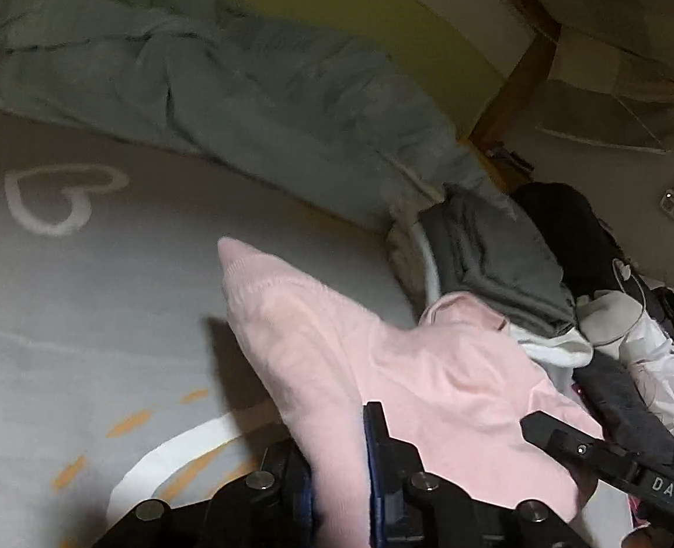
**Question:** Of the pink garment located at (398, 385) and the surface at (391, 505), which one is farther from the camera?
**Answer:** The pink garment located at (398, 385).

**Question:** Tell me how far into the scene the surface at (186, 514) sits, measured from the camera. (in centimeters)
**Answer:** About 6.1 cm.

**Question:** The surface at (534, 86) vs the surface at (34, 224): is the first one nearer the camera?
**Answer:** No.

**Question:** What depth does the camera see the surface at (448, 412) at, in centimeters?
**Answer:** About 14.1 cm.

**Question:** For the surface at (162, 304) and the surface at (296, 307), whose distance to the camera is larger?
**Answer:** The surface at (162, 304).

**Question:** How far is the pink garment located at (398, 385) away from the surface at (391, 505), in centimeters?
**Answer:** About 7.3 cm.

